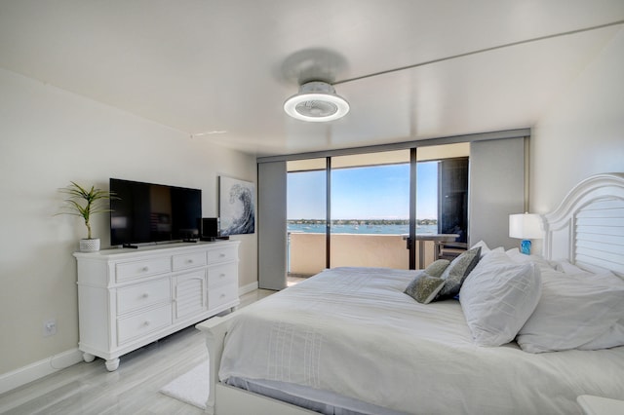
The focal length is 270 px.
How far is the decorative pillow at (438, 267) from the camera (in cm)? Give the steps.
Edge pixels: (423, 271), (450, 261)
Real size ≈ 23.8 cm
Size in the image = sqrt((450 - 423)^2 + (271 - 261)^2) = 29 px
Depth = focal length * real size / size in the image = 270 * 23.8 / 29 = 221.6 cm
